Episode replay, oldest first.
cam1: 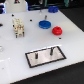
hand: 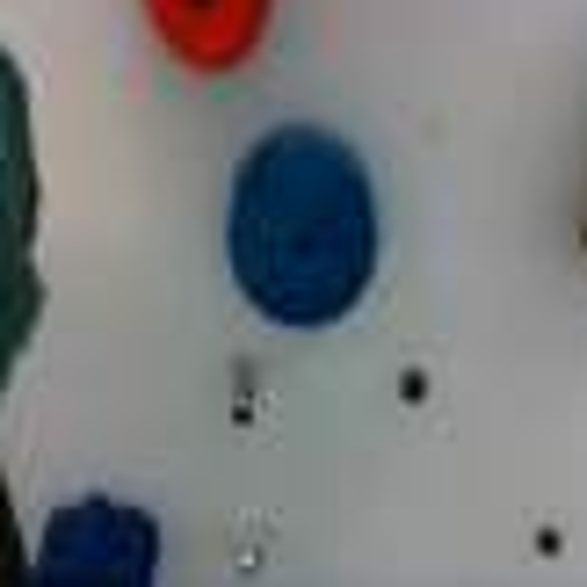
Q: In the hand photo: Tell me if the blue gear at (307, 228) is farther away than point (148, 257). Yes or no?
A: no
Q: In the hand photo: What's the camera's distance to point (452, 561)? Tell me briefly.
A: Point (452, 561) is at a depth of 35.7 centimetres.
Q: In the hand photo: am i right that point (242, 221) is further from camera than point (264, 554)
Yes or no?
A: no
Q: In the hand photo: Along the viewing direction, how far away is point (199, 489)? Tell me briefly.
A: Point (199, 489) sits 36.7 centimetres from the camera.
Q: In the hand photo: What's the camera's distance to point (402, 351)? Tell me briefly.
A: From where the picture was taken, point (402, 351) is about 30.9 centimetres away.
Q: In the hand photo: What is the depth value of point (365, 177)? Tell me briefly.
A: Point (365, 177) appears at a camera distance of 27.1 centimetres.
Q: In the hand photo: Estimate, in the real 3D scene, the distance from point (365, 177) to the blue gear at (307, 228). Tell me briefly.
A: The direct distance between point (365, 177) and the blue gear at (307, 228) works out to 4.0 centimetres.
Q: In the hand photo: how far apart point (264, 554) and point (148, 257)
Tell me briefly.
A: Straight-line distance, point (264, 554) to point (148, 257): 23.0 centimetres.
